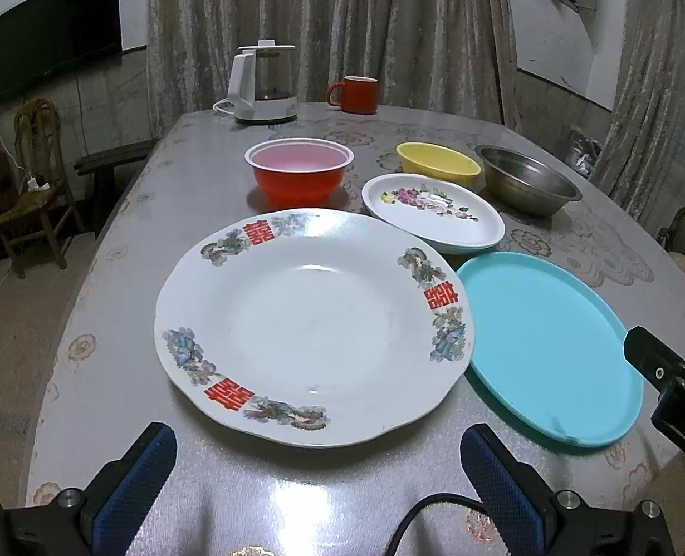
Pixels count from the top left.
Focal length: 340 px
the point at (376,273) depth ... 10.9 inches
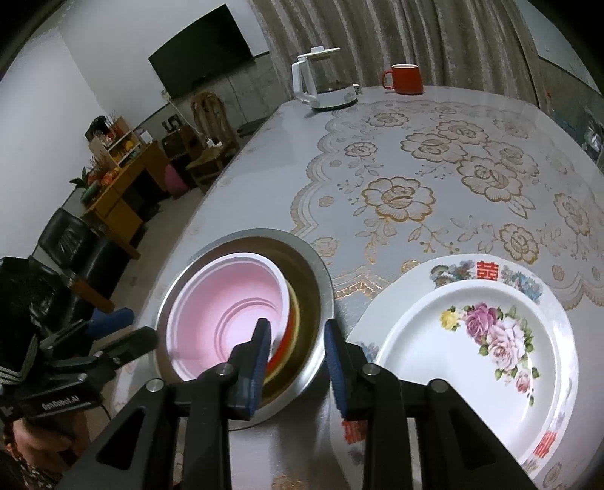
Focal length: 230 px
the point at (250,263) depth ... 7.6 inches
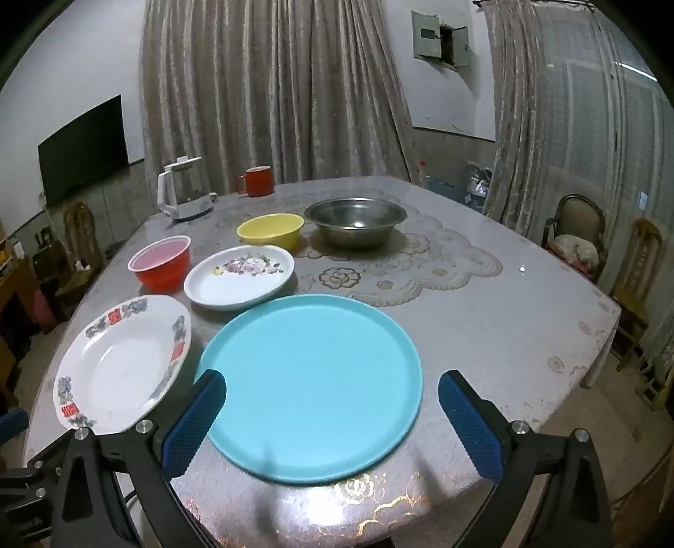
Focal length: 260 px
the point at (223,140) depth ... 58.3 inches
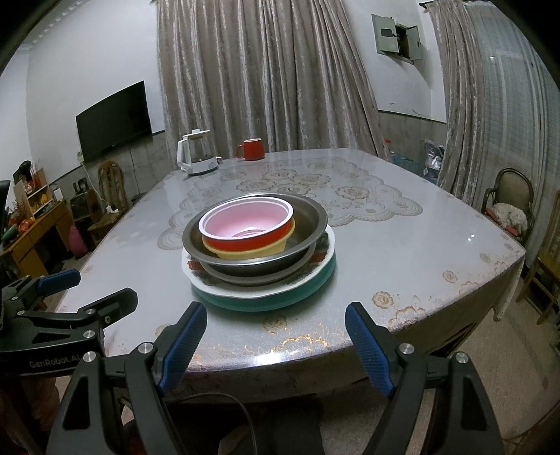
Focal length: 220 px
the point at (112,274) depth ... 12.1 inches
